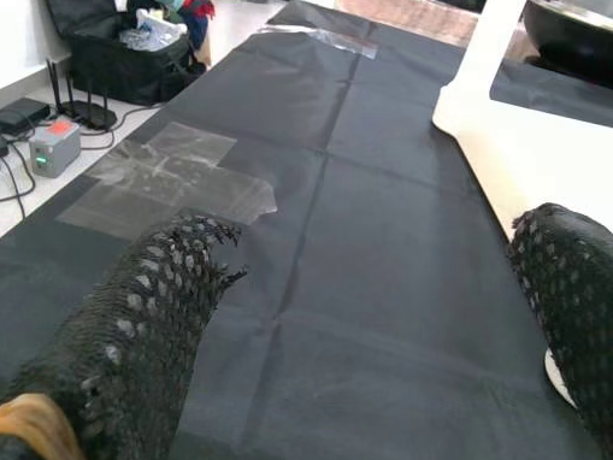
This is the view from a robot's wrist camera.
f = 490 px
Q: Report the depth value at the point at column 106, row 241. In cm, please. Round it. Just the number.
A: 27
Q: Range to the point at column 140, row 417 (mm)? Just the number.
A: 65
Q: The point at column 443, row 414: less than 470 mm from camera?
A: yep
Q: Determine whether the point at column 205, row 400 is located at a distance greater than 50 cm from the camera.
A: nope
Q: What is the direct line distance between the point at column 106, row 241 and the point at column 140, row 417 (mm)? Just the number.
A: 228
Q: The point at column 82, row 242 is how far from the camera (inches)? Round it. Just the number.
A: 11
